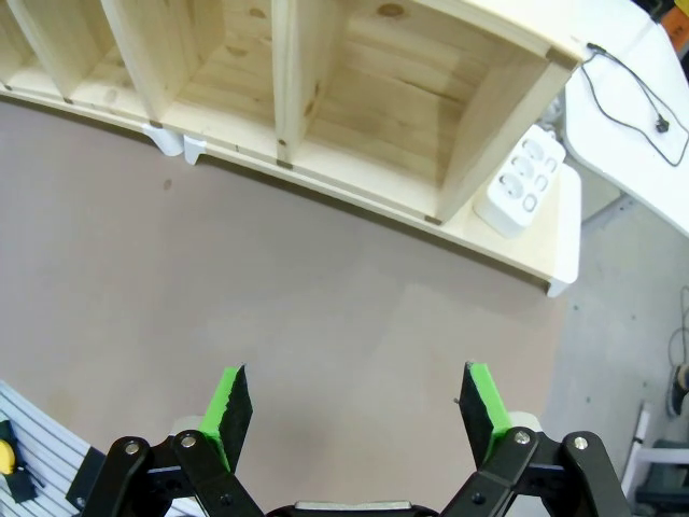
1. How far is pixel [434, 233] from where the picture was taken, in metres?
0.474 metres
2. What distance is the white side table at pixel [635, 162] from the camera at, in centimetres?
65.5 centimetres
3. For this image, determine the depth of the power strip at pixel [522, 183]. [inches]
17.8 inches
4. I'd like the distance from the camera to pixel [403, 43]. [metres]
0.428 metres
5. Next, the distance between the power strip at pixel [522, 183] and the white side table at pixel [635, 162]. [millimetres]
467 millimetres
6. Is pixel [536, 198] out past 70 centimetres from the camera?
No
